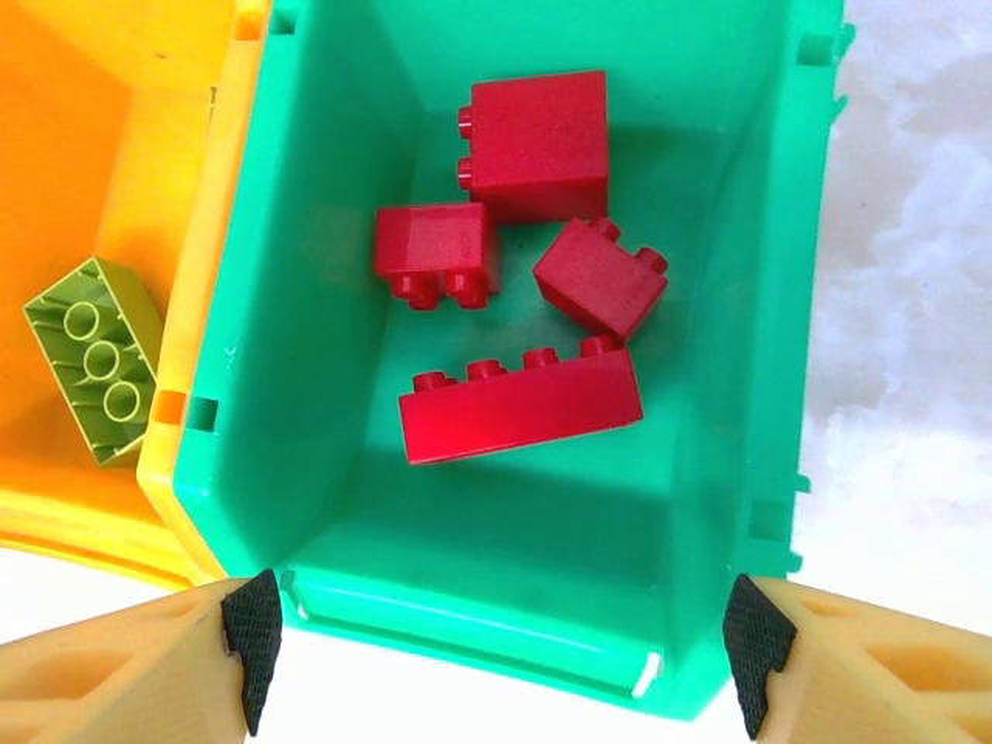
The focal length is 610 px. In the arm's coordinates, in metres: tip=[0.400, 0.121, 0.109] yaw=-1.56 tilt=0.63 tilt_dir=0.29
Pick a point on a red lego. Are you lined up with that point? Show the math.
Red lego: pixel (535, 130)
Spot straight below the gripper: (559, 538)
Error right in the image ~ -0.001 m
Error up in the image ~ 0.114 m
Image right, in the arm's axes = (cos(yaw), sin(yaw)) = (cos(-1.56), sin(-1.56)) = (0.011, -1.000)
Image up, in the arm's axes = (-sin(yaw), cos(yaw)) = (1.000, 0.011)
Move = error right * image right + error up * image up = -0.001 * (0.011, -1.000) + 0.114 * (1.000, 0.011) = (0.114, 0.002) m
Goal = tip + move = (0.400, 0.121) + (0.114, 0.002) = (0.514, 0.123) m
Length of the move = sqrt(0.114**2 + 0.002**2) = 0.114 m
Lined up (within 0.02 m)? 0.114 >= 0.02, so no
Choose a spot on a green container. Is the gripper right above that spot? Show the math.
Green container: pixel (574, 564)
Spot straight below the gripper: (559, 538)
Error right in the image ~ 0.005 m
Error up in the image ~ -0.008 m
Image right, in the arm's axes = (cos(yaw), sin(yaw)) = (cos(-1.56), sin(-1.56)) = (0.011, -1.000)
Image up, in the arm's axes = (-sin(yaw), cos(yaw)) = (1.000, 0.011)
Move = error right * image right + error up * image up = 0.005 * (0.011, -1.000) + (-0.008) * (1.000, 0.011) = (-0.008, -0.005) m
Goal = tip + move = (0.400, 0.121) + (-0.008, -0.005) = (0.392, 0.116) m
Length of the move = sqrt((-0.008)**2 + (-0.005)**2) = 0.009 m
Lined up (within 0.02 m)? 0.009 < 0.02, so yes
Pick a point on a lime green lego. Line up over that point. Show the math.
Lime green lego: pixel (95, 324)
Spot straight below the gripper: (559, 538)
Error right in the image ~ -0.154 m
Error up in the image ~ 0.071 m
Image right, in the arm's axes = (cos(yaw), sin(yaw)) = (cos(-1.56), sin(-1.56)) = (0.011, -1.000)
Image up, in the arm's axes = (-sin(yaw), cos(yaw)) = (1.000, 0.011)
Move = error right * image right + error up * image up = -0.154 * (0.011, -1.000) + 0.071 * (1.000, 0.011) = (0.069, 0.155) m
Goal = tip + move = (0.400, 0.121) + (0.069, 0.155) = (0.469, 0.276) m
Length of the move = sqrt(0.069**2 + 0.155**2) = 0.170 m
Lined up already (within 0.02 m)? 0.170 >= 0.02, so no
